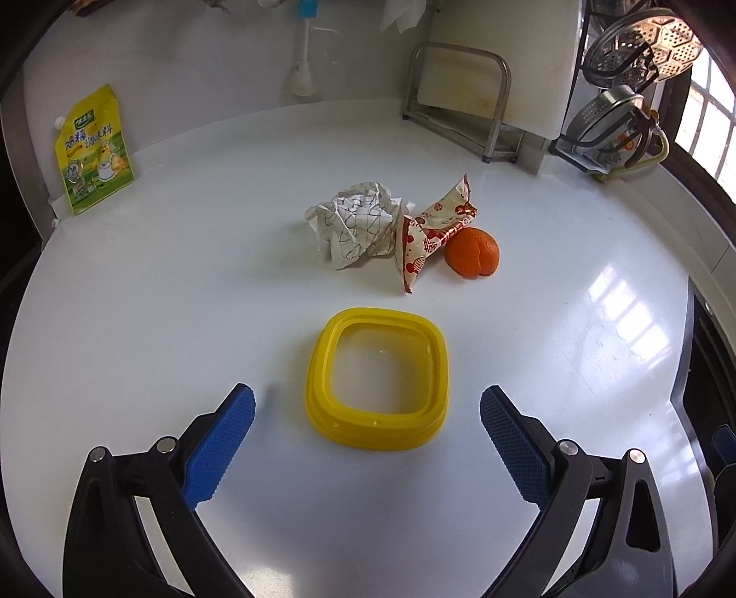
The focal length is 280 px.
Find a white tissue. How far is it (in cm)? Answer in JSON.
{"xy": [359, 223], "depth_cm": 15.6}
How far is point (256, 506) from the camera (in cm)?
9.5
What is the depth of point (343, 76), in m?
0.353
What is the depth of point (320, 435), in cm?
12.0
